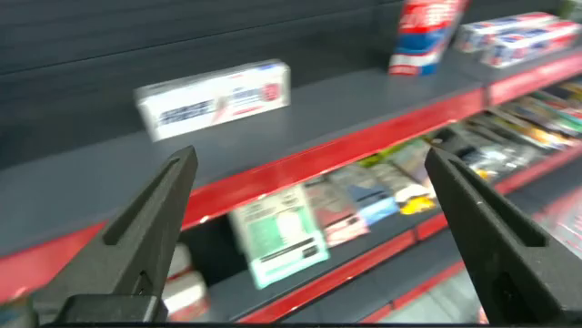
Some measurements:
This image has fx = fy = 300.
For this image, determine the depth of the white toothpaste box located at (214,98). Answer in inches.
16.3in
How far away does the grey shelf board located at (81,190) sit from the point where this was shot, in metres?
0.360m
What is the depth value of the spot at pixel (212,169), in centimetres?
36.5cm
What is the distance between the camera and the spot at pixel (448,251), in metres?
1.160m
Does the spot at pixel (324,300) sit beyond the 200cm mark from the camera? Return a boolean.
false
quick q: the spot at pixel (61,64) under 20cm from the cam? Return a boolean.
false
